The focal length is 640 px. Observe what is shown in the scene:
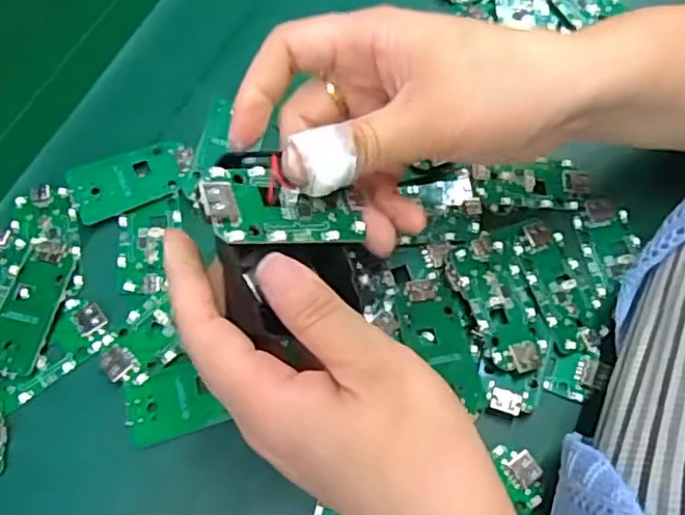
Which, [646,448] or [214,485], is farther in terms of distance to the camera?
[214,485]

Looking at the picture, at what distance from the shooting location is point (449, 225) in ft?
1.024

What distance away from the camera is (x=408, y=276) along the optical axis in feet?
1.021

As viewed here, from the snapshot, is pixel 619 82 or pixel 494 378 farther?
pixel 494 378

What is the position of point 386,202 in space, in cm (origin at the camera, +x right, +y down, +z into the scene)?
(1.7, -2.1, 24.8)

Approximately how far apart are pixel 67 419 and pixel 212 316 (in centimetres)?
12.3

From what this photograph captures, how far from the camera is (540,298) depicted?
1.004 ft

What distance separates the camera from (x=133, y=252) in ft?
1.037

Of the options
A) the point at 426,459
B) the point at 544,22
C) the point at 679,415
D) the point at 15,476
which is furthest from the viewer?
the point at 544,22

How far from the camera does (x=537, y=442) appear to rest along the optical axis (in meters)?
0.287

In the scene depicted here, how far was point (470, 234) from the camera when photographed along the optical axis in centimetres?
31.3

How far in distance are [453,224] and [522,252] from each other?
0.037 m

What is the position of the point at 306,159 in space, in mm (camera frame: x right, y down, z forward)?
(-12, -34, 219)

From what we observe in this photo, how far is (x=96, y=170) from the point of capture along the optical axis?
324mm

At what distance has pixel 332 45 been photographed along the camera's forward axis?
0.767ft

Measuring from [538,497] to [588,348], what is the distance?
0.240 ft

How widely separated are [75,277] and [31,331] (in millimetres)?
32

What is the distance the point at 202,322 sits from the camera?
0.205 m

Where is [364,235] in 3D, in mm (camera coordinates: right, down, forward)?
(8, -8, 238)

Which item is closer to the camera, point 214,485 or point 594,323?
point 214,485

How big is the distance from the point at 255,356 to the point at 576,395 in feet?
0.559

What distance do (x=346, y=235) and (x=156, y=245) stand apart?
126 mm

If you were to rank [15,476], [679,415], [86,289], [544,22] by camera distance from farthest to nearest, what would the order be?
1. [544,22]
2. [86,289]
3. [15,476]
4. [679,415]
